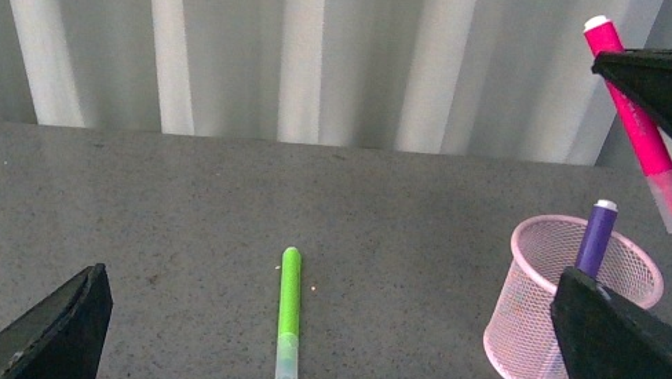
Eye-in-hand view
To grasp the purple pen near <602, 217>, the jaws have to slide right.
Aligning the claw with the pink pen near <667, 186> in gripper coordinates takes 0.191 meters to the right and 0.076 meters down.
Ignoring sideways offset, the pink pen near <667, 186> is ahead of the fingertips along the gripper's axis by 0.160 meters.
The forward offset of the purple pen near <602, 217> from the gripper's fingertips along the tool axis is 0.226 meters.
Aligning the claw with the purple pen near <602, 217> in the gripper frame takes 0.211 meters to the right and 0.140 meters down.
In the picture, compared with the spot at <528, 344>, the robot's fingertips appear higher.
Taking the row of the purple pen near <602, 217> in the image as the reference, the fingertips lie below it.
